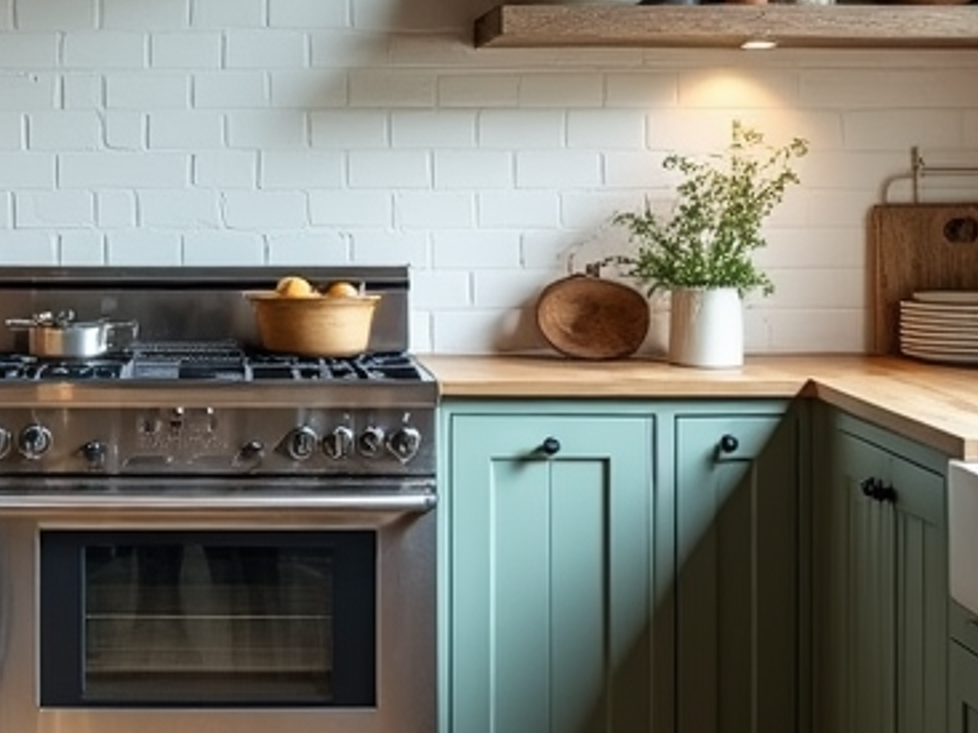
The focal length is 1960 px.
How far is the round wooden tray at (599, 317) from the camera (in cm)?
435.2
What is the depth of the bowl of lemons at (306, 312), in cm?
416.0
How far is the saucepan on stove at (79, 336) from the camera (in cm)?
405.9
